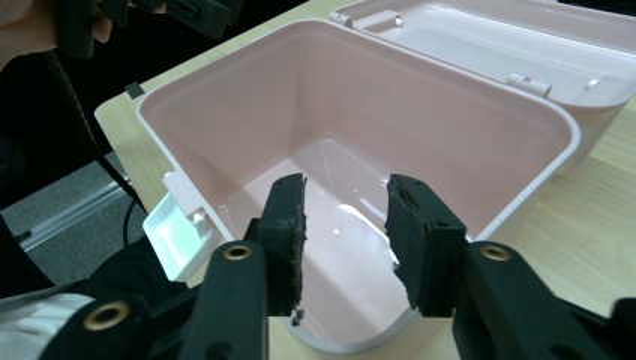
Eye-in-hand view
The range from the camera to pixel (431, 108) is 9 in.
Along the camera's viewing axis, pixel (611, 153) is 11 in out.
When pixel (180, 323) and pixel (308, 98) are compared by distance to the camera, the closer is pixel (180, 323).
In camera coordinates, pixel (126, 281) has a depth of 13 in.
The depth of pixel (569, 17) is 10 in.
